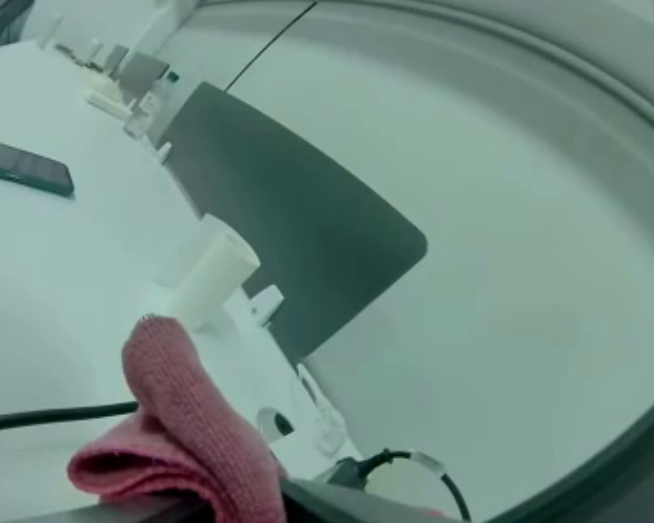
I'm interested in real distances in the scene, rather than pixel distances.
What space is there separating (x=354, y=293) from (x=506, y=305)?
14.13 inches

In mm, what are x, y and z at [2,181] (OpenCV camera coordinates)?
(-325, -115, 190)

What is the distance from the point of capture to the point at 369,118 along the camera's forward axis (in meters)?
0.862

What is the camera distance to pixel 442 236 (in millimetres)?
656

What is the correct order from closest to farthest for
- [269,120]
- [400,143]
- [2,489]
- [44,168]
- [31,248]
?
[2,489]
[31,248]
[44,168]
[269,120]
[400,143]

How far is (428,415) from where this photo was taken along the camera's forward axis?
20.66 inches

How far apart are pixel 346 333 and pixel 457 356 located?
9.45 inches

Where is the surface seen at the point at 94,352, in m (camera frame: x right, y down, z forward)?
(-0.169, 0.059, 0.157)

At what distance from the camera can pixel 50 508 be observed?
2.38 inches

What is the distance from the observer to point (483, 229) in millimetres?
625

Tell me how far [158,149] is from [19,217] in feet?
2.345

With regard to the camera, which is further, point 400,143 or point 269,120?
point 400,143

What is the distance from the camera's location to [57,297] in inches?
6.38

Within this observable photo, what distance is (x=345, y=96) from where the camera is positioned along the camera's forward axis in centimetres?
94.0

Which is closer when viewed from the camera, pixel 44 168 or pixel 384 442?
pixel 44 168

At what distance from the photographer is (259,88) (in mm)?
1186

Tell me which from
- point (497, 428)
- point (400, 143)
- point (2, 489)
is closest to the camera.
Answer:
point (2, 489)

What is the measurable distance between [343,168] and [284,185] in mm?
107

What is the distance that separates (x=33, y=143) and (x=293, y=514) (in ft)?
1.779

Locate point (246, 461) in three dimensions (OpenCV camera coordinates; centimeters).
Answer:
(-2.0, 5.5, 6.4)

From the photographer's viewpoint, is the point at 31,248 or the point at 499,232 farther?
the point at 499,232

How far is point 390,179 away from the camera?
2.496ft

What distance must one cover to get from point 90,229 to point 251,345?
252 millimetres
